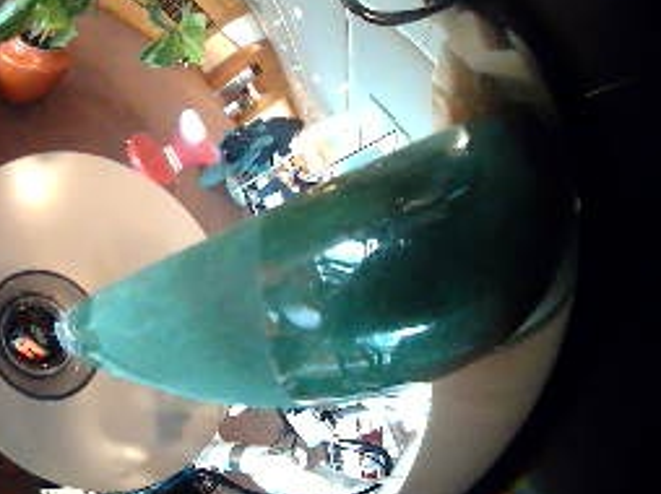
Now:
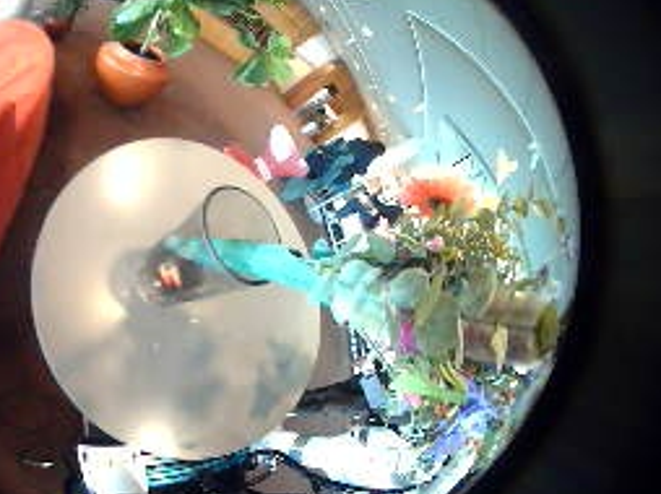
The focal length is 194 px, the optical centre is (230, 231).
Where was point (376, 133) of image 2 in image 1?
[298, 112]
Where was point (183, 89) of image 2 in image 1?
[91, 74]
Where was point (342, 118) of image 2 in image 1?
[265, 97]
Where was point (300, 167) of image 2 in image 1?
[213, 154]
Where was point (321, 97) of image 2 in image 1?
[245, 77]
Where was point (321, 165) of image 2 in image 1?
[239, 147]
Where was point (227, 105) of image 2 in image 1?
[141, 87]
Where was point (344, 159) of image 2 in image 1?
[263, 140]
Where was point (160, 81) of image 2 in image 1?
[59, 71]
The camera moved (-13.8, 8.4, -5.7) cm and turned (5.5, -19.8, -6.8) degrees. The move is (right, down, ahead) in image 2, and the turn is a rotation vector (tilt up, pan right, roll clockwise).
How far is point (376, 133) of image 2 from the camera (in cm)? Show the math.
Same point in image 1: (298, 112)
Lens distortion: too large to triangulate
Depth ≈ 469.6 cm
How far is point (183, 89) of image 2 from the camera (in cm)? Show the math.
Same point in image 1: (91, 74)
Lens distortion: too large to triangulate
Depth ≈ 211.4 cm
